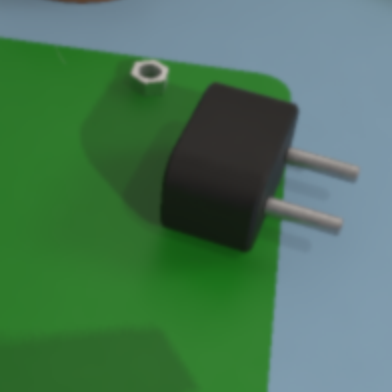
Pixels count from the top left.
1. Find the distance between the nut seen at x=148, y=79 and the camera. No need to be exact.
24 cm
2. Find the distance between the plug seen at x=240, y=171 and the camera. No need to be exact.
19 cm
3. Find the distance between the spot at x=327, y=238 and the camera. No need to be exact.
21 cm
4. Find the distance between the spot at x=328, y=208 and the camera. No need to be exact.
21 cm
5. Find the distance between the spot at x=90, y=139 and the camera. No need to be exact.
23 cm
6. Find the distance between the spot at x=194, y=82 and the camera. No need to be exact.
25 cm
